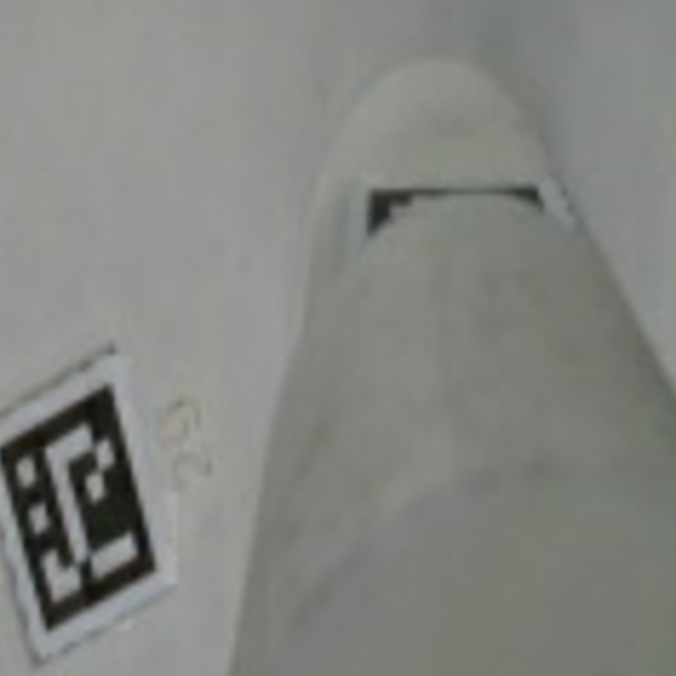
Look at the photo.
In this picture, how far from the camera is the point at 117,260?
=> Around 144 millimeters.
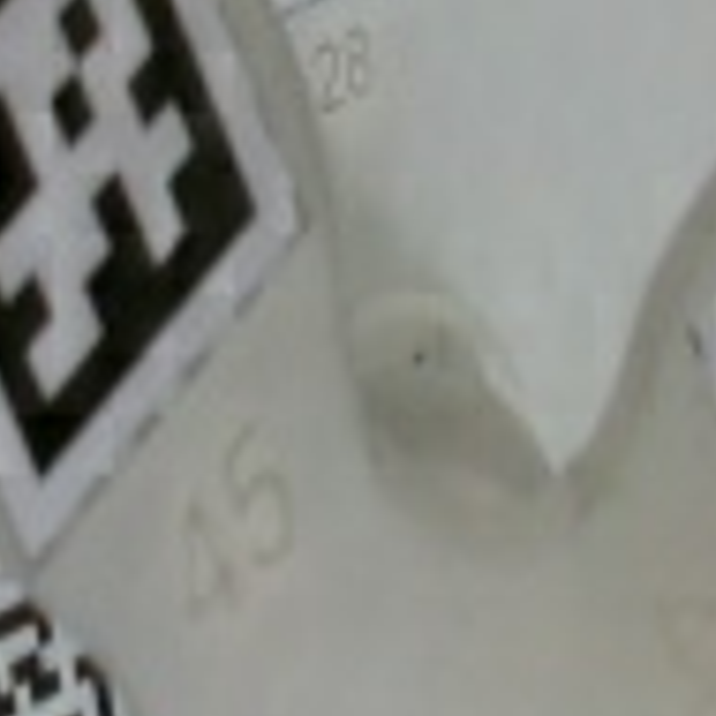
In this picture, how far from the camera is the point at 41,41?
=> Around 88 millimeters.
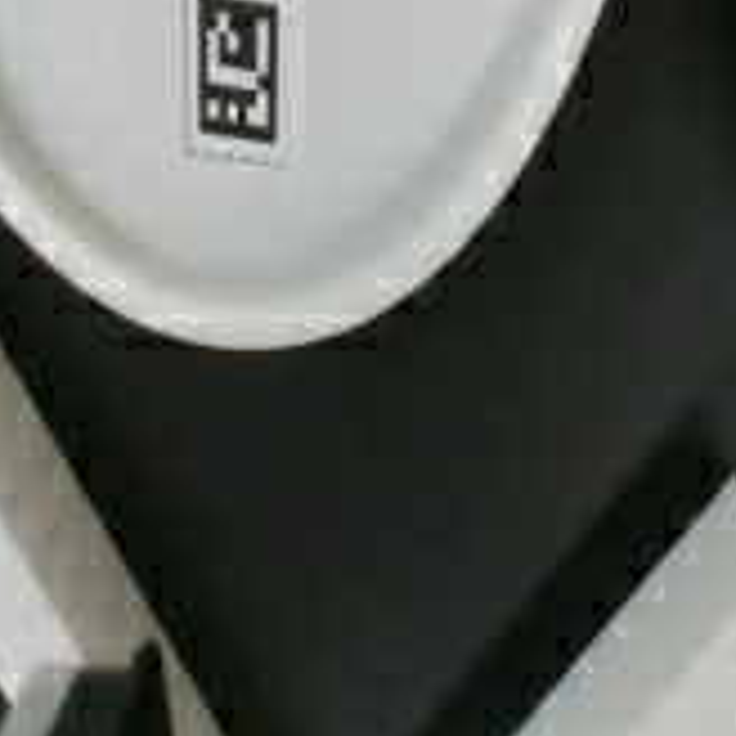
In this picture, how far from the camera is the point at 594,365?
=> Around 197 millimeters.
